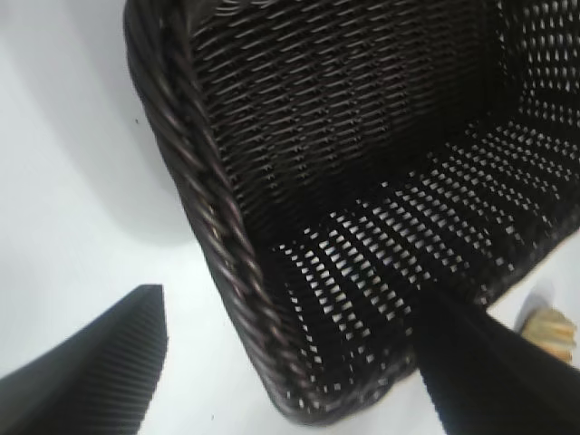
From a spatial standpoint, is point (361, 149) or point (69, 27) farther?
point (361, 149)

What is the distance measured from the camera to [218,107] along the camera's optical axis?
0.225 m

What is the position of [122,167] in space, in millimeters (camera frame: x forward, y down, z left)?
(216, -18, 79)

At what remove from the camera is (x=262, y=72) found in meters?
0.231

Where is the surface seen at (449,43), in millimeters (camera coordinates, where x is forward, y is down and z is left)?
(283, -97, -92)

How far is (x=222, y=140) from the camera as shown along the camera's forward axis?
0.230 metres

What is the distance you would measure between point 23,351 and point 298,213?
15.0 centimetres

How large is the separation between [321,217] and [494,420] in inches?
7.59

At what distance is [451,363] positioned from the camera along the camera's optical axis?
10.6 centimetres

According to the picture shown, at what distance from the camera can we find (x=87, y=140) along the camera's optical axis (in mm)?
206

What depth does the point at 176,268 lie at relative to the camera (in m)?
0.245

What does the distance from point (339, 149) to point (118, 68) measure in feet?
0.403

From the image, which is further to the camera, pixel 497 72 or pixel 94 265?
pixel 497 72

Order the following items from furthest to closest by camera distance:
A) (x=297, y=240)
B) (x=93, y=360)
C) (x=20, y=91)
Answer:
(x=297, y=240) > (x=20, y=91) > (x=93, y=360)

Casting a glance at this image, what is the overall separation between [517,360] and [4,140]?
7.74 inches

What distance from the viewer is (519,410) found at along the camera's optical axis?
0.080 meters

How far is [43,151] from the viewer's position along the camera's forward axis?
19.8cm

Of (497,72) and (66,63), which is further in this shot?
(497,72)

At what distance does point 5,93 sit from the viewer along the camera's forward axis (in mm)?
186

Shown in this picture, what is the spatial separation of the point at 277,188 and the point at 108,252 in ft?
0.298

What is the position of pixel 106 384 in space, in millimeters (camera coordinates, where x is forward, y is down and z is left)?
(80, 30, 32)

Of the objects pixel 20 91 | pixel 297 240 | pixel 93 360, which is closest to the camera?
pixel 93 360

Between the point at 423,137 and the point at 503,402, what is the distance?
230 mm
